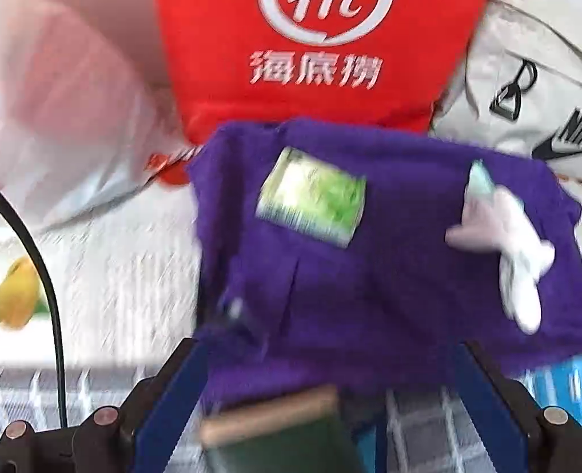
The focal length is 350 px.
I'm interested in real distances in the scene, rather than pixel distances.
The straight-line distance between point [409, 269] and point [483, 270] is 0.07 m.
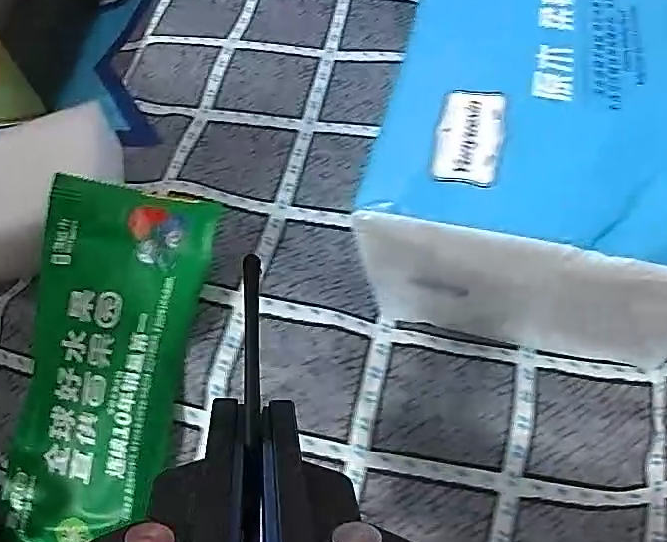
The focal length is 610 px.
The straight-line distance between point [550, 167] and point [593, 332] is 0.05 m.
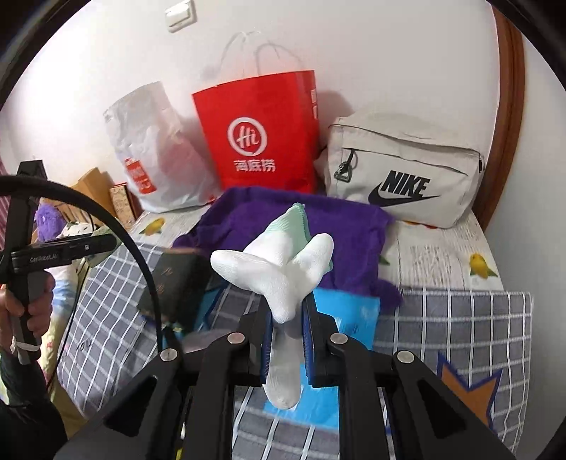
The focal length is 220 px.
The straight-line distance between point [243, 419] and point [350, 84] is 0.62 m.
